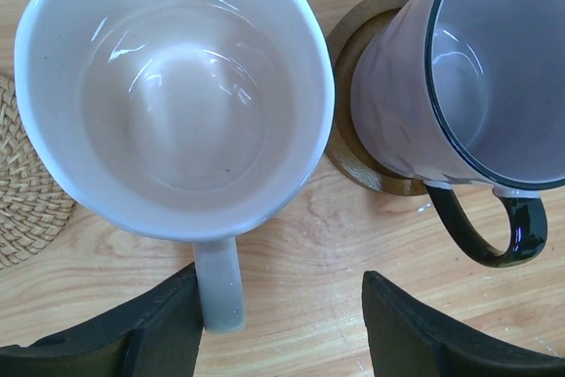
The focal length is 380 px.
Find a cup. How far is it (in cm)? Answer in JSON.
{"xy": [175, 106], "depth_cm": 16.3}
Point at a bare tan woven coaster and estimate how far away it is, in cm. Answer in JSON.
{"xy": [19, 209], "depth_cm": 18.6}
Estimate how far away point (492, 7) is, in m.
0.17
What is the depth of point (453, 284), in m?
0.24
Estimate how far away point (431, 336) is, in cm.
8.1
